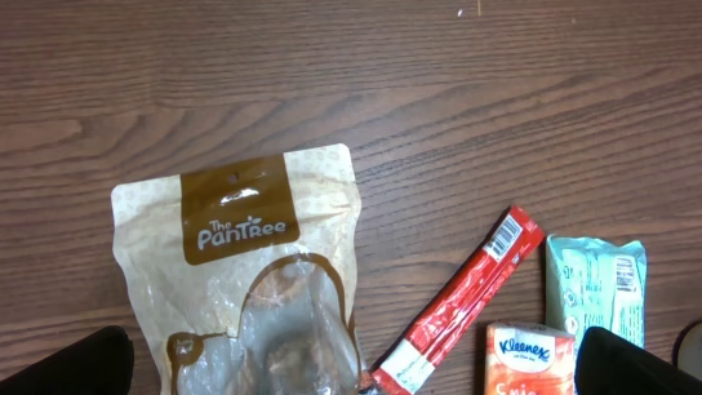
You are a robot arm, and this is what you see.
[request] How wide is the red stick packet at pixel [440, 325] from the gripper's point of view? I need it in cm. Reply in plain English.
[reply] The span of the red stick packet at pixel [440, 325] from edge to edge is 3.0 centimetres.
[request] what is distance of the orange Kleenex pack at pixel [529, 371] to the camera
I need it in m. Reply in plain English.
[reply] The orange Kleenex pack at pixel [529, 371] sits 0.267 metres from the camera.
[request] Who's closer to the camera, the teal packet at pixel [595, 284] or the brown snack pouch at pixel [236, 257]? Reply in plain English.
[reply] Of the teal packet at pixel [595, 284] and the brown snack pouch at pixel [236, 257], the lower depth value goes to the brown snack pouch.
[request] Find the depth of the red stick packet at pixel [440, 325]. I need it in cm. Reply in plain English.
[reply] The red stick packet at pixel [440, 325] has a depth from the camera of 28.7 centimetres.
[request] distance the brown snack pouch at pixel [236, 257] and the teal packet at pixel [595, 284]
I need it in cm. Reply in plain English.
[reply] Measured point to point, the brown snack pouch at pixel [236, 257] and the teal packet at pixel [595, 284] are 24.7 centimetres apart.
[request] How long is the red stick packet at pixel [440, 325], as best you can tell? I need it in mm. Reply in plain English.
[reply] The estimate for the length of the red stick packet at pixel [440, 325] is 158 millimetres.
